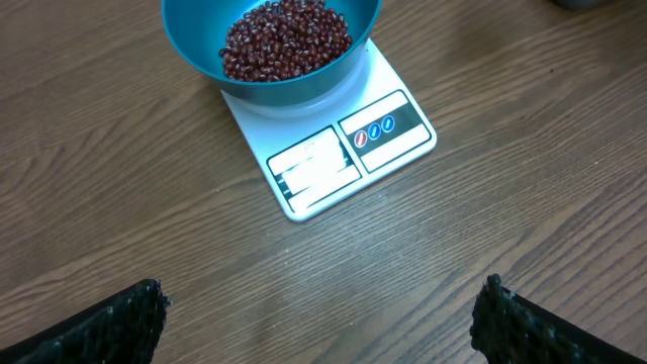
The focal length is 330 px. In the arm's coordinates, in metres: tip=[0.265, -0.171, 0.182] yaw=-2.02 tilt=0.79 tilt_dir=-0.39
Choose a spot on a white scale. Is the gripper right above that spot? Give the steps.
White scale: at (331, 142)
Spot straight below the gripper: (337, 296)
Offset right in the picture ≈ -0.004 m
Offset up in the picture ≈ 0.130 m
Picture right, in the arm's axes = (cos(yaw), sin(yaw)) = (cos(-2.02), sin(-2.02)) = (-0.434, -0.901)
Picture up, in the arm's axes = (-sin(yaw), cos(yaw)) = (0.901, -0.434)
Move = offset right × picture right + offset up × picture up = -0.004 × (-0.434, -0.901) + 0.130 × (0.901, -0.434) = (0.119, -0.053) m
New position = tip + move = (0.265, -0.171) + (0.119, -0.053) = (0.384, -0.224) m
Distance to move = √(0.119² + (-0.053)²) = 0.130 m
Lined up (within 0.02 m)? 0.130 ≥ 0.02, so no
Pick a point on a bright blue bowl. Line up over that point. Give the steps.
Bright blue bowl: at (198, 19)
Spot straight below the gripper: (337, 296)
Offset right in the picture ≈ -0.115 m
Offset up in the picture ≈ 0.222 m
Picture right, in the arm's axes = (cos(yaw), sin(yaw)) = (cos(-2.02), sin(-2.02)) = (-0.434, -0.901)
Picture up, in the arm's axes = (-sin(yaw), cos(yaw)) = (0.901, -0.434)
Move = offset right × picture right + offset up × picture up = -0.115 × (-0.434, -0.901) + 0.222 × (0.901, -0.434) = (0.250, 0.007) m
New position = tip + move = (0.265, -0.171) + (0.250, 0.007) = (0.515, -0.164) m
Distance to move = √(0.250² + 0.007²) = 0.250 m
Already lined up (within 0.02 m)? 0.250 ≥ 0.02, so no
